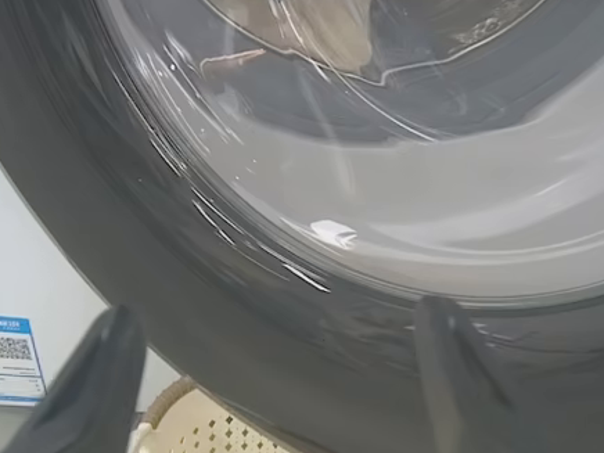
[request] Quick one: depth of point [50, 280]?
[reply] 46.8 cm.
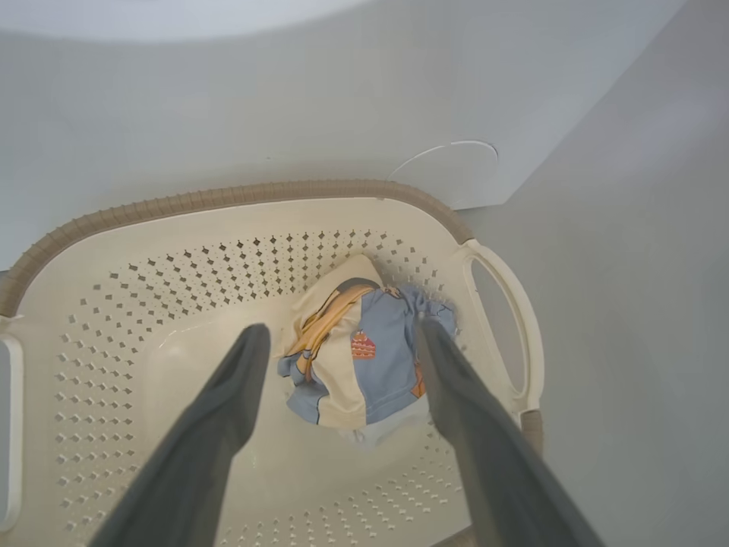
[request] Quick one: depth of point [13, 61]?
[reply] 15.5 cm.
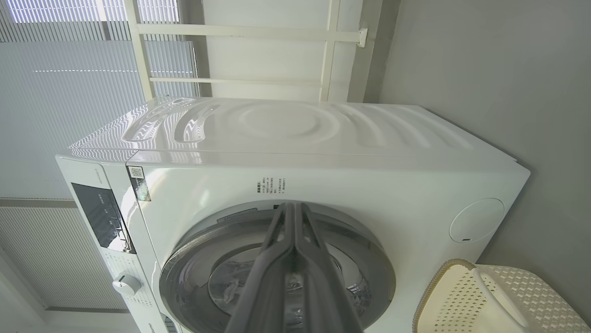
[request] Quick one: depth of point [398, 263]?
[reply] 49.1 cm.
